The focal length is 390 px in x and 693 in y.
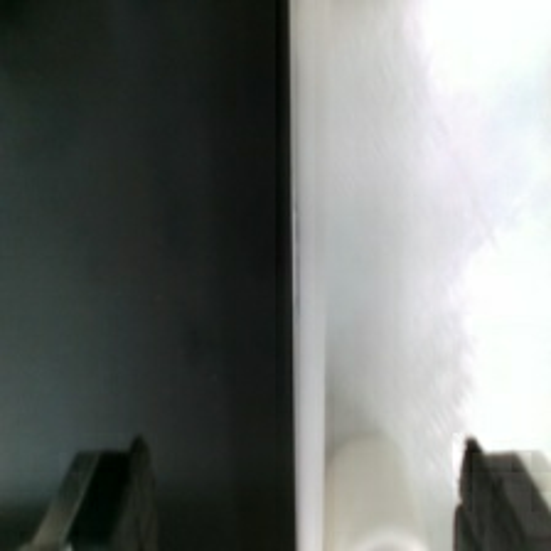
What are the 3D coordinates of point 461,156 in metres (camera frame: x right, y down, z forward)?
(0.055, -0.020, 0.118)

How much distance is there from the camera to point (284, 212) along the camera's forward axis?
12.1 cm

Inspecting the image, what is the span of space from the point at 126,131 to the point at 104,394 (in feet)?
0.18

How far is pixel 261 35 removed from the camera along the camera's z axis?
0.357 feet

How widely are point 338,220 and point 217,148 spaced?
0.04 metres

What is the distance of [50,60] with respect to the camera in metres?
0.11

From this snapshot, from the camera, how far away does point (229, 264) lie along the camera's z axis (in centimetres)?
12.6

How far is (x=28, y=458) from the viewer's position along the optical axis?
14.2 cm

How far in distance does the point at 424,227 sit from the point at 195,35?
76 millimetres

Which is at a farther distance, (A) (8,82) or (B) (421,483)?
(B) (421,483)

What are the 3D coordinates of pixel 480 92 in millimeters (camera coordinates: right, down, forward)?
(59, -29, 114)

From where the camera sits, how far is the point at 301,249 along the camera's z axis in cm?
12.4

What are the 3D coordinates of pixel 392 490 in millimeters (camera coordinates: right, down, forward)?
(38, 41, 130)

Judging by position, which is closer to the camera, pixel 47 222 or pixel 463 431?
pixel 47 222

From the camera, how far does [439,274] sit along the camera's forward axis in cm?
12.7

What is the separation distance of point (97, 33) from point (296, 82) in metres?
0.06

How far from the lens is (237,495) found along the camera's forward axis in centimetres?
14.8

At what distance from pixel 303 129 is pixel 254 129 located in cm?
1.5

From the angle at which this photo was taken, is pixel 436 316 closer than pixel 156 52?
No

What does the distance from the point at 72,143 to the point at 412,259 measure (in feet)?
0.35

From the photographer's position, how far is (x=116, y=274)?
0.12 m
